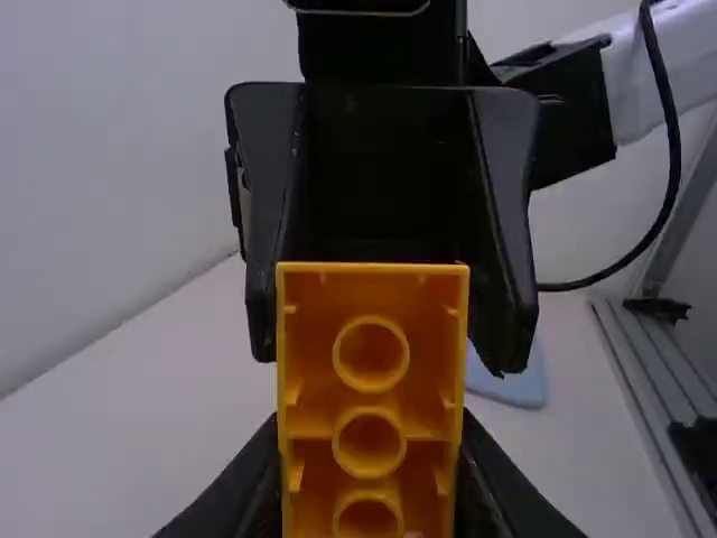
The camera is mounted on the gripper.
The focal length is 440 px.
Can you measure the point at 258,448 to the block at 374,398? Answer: approx. 21 mm
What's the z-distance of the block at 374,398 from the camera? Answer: approx. 75 mm
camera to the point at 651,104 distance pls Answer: approx. 214 mm
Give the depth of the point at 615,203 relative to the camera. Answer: approx. 828 mm
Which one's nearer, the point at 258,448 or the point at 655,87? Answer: the point at 258,448
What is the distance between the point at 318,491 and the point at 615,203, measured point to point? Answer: approx. 909 mm
